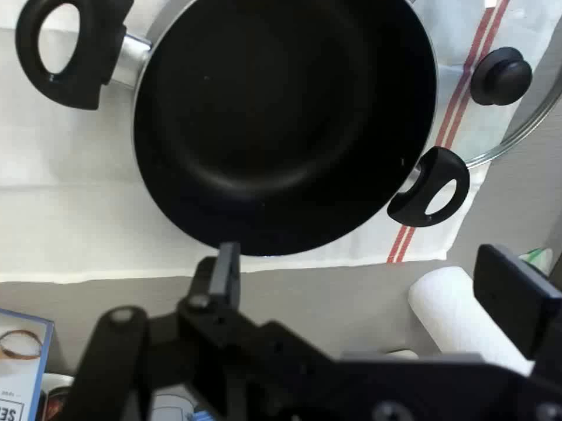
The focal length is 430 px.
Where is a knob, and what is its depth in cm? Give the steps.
Location: (503, 79)
Opposite edges: (501, 47), (501, 105)
Span in pixels = 105 - 47 = 58 px
Physical span ~ 6.2 cm
Depth = focal length * physical span / span in pixels = 430 * 6.2 / 58 = 46.0 cm
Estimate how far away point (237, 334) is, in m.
0.099
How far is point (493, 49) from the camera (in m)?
0.457
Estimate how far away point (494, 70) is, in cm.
43.0
